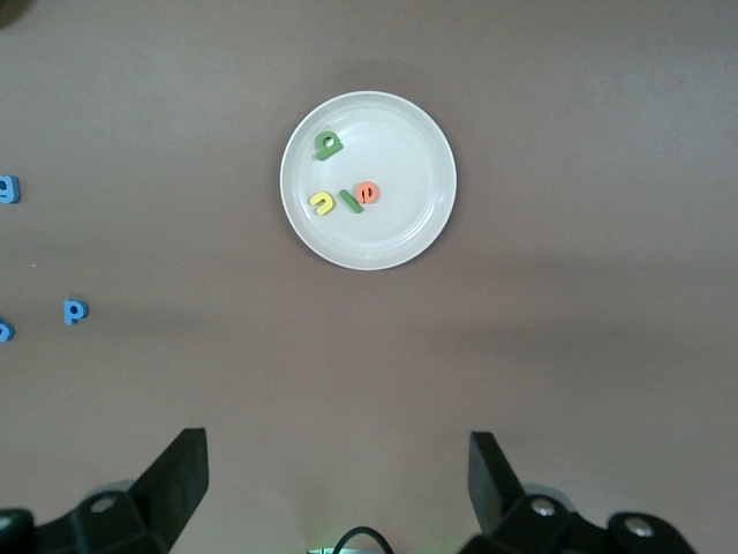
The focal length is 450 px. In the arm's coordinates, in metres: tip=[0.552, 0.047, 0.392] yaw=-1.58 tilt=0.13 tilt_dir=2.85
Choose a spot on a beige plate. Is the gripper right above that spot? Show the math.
Beige plate: pixel (403, 143)
Spot straight below the gripper: (370, 252)
Error right in the image ≈ 0.039 m
Error up in the image ≈ 0.125 m
Image right, in the arm's axes = (cos(yaw), sin(yaw)) = (cos(-1.58), sin(-1.58)) = (-0.009, -1.000)
Image up, in the arm's axes = (-sin(yaw), cos(yaw)) = (1.000, -0.009)
Move = error right · image right + error up · image up = 0.039 · (-0.009, -1.000) + 0.125 · (1.000, -0.009) = (0.125, -0.040) m
Target = tip + move = (0.552, 0.047) + (0.125, -0.040) = (0.677, 0.007) m
Length of the move = √(0.125² + (-0.040)²) = 0.131 m
Lined up (within 0.02 m)? 0.131 ≥ 0.02, so no
